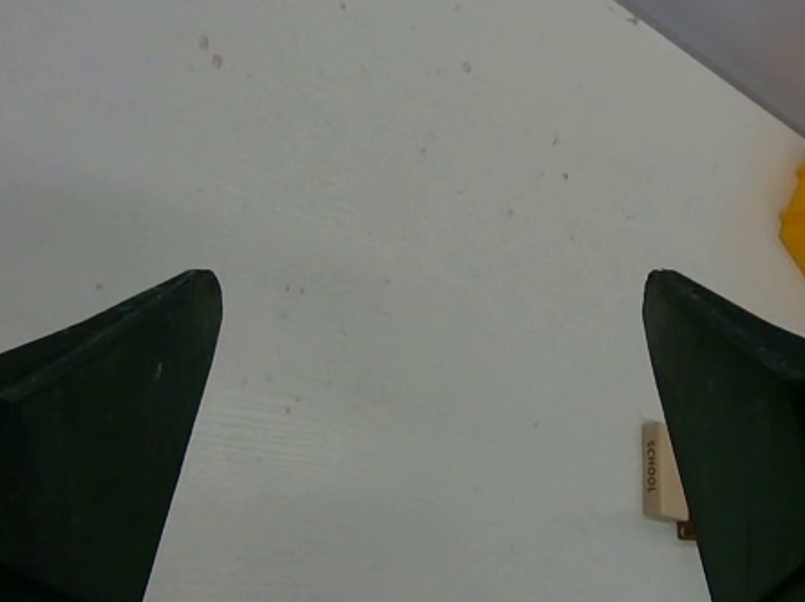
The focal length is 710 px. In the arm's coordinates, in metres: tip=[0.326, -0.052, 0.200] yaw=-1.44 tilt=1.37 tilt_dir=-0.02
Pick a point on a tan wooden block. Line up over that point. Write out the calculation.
Tan wooden block: pixel (662, 494)
Going straight down, the gripper lands at: (146, 441)
Gap right in the picture ≈ 0.326 m
Gap up in the picture ≈ -0.003 m
Picture right, in the arm's axes = (cos(yaw), sin(yaw)) = (cos(-1.44), sin(-1.44)) = (0.130, -0.991)
Picture up, in the arm's axes = (-sin(yaw), cos(yaw)) = (0.991, 0.130)
Move = gap right × picture right + gap up × picture up = 0.326 × (0.130, -0.991) + (-0.003) × (0.991, 0.130) = (0.039, -0.323) m
Goal = tip + move = (0.326, -0.052) + (0.039, -0.323) = (0.365, -0.375) m
Length of the move = √(0.039² + (-0.323)²) = 0.325 m
Lined up before the move (within 0.02 m)? 0.325 ≥ 0.02, so no
